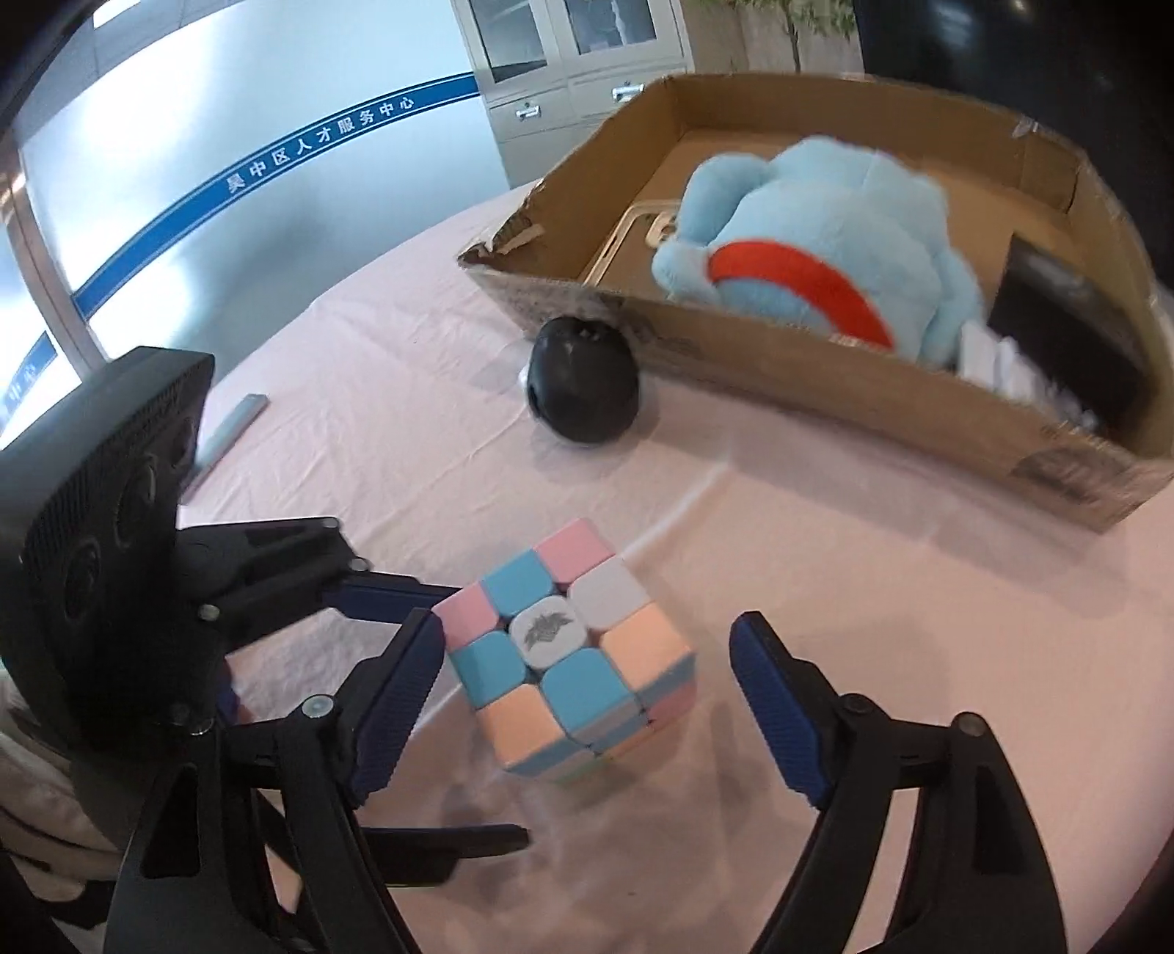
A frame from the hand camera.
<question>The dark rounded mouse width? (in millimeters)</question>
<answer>about 54 mm</answer>
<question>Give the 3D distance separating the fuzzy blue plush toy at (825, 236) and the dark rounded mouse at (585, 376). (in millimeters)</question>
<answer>about 127 mm</answer>
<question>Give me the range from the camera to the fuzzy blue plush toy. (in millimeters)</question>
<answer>about 150 mm</answer>
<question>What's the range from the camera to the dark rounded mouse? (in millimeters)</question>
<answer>about 202 mm</answer>
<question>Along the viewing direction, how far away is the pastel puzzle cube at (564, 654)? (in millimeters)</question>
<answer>about 108 mm</answer>
